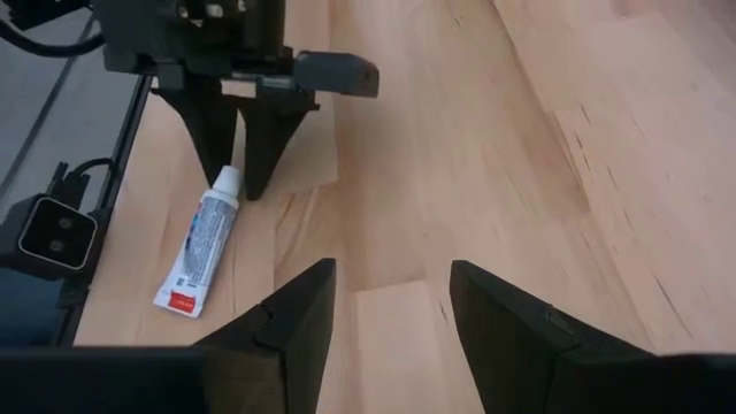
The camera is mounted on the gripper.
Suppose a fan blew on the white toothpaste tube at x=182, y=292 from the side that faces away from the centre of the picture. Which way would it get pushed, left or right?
right
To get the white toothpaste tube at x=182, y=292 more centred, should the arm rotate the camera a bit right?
no
